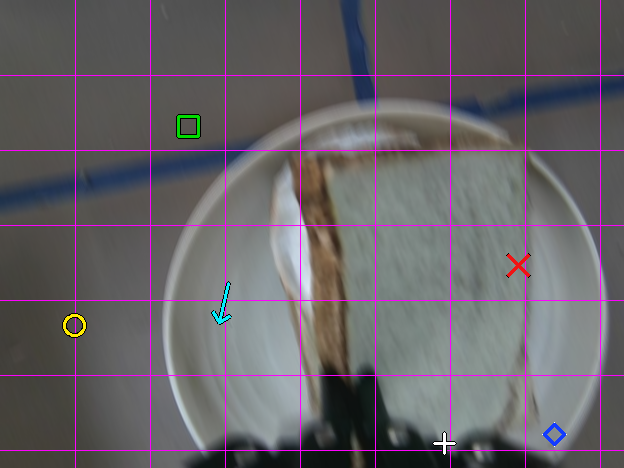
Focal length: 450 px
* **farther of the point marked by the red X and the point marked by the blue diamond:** point marked by the blue diamond
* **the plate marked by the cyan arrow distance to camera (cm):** 21
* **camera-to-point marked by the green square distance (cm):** 21
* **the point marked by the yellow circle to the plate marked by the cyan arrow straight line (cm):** 7
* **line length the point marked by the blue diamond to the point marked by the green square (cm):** 23
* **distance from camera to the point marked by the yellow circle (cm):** 22
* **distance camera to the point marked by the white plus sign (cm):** 18
